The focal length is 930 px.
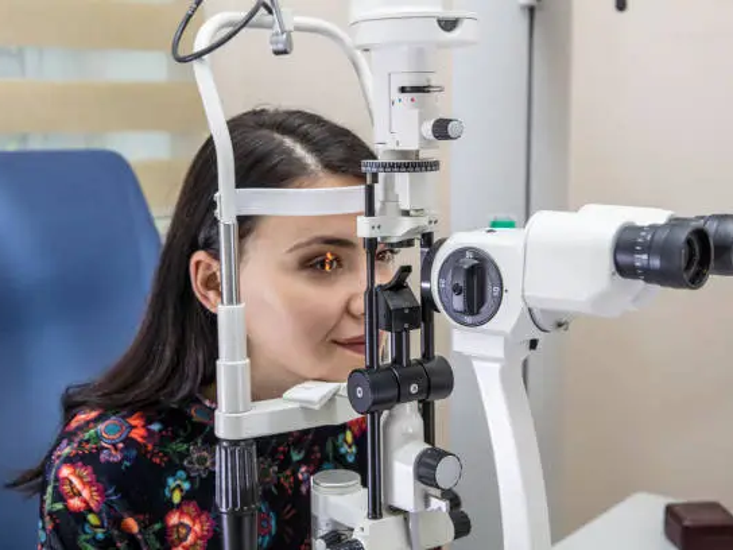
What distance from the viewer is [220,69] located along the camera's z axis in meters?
2.10

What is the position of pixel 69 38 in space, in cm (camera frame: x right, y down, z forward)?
(-59, -47, 185)

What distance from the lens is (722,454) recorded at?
176 cm

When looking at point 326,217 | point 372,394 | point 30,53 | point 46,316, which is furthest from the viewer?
point 30,53

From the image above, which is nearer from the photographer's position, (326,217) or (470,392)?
(326,217)

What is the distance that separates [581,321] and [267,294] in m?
0.97

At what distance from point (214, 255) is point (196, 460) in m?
0.26

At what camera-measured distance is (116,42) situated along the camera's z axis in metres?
1.93

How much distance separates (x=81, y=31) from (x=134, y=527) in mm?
1124

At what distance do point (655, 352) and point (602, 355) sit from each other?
0.36ft

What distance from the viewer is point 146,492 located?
115 centimetres

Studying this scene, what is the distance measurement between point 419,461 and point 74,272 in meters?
0.95

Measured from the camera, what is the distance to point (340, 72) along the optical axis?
1.89m

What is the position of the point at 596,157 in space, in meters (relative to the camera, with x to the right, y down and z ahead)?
(0.45, -0.23, 1.86)

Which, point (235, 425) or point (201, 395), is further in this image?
point (201, 395)

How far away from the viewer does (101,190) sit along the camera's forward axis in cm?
164

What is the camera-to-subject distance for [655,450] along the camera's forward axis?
1.84m

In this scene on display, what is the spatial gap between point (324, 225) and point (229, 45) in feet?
3.59

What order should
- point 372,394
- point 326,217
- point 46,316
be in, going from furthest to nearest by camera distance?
point 46,316 > point 326,217 > point 372,394

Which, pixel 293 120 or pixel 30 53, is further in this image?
pixel 30 53

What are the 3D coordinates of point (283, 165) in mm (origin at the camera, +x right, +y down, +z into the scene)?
(-104, -138, 1171)

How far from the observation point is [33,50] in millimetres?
1829

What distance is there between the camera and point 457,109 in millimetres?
1626
